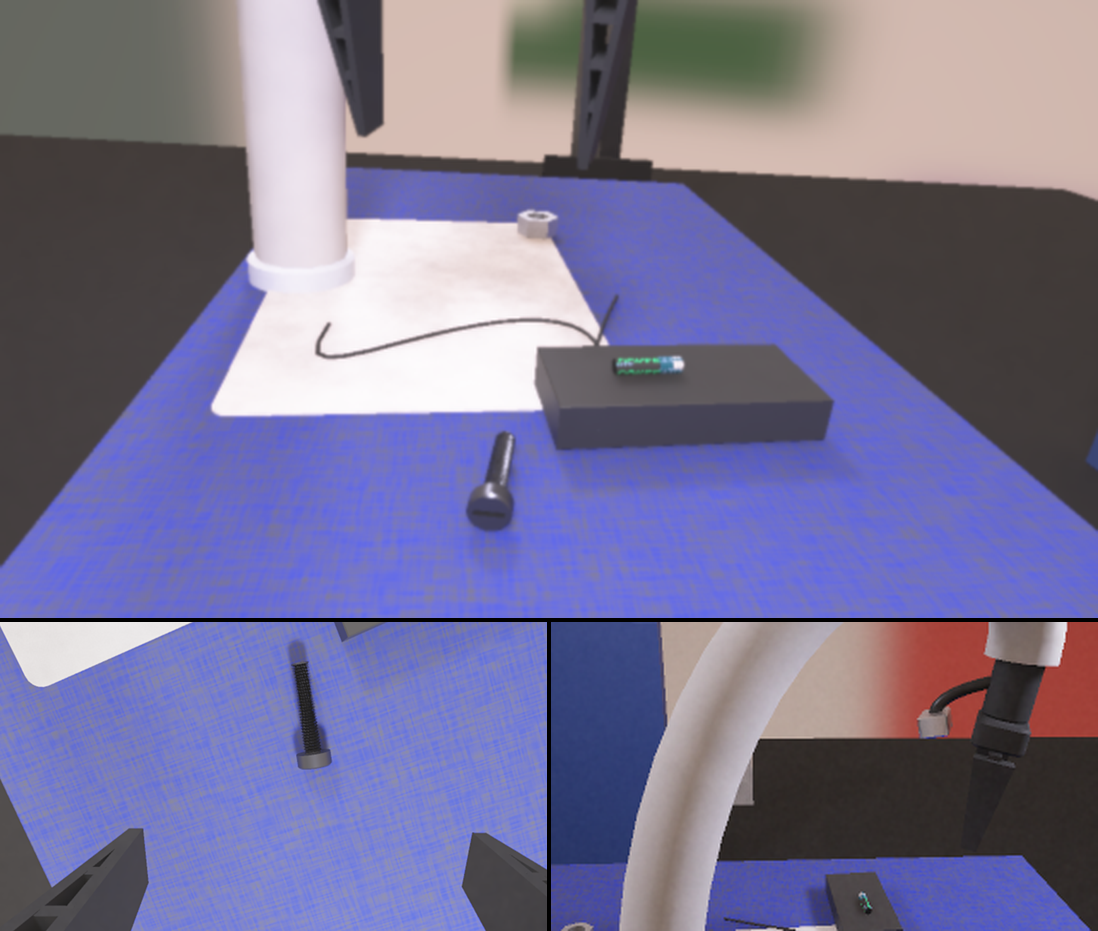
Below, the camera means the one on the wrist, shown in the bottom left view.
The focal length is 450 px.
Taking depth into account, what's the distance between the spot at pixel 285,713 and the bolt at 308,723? About 22 millimeters
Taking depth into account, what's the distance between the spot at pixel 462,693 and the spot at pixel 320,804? About 119 millimeters
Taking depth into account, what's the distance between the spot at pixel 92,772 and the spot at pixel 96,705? About 47 millimeters
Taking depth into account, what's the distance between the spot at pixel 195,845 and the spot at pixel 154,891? About 48 millimeters
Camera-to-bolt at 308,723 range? About 288 millimeters
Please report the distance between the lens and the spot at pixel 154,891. About 329 millimeters
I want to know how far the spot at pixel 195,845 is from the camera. About 321 millimeters
